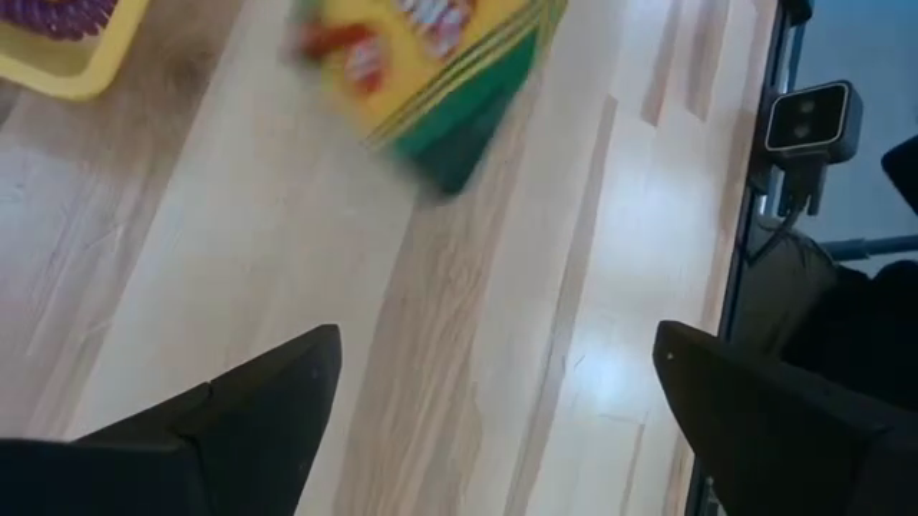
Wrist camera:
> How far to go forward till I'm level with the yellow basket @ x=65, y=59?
40 millimeters
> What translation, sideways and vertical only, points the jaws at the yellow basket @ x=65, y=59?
left: 119 millimeters, up: 65 millimeters
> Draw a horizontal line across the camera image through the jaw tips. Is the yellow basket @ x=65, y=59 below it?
no
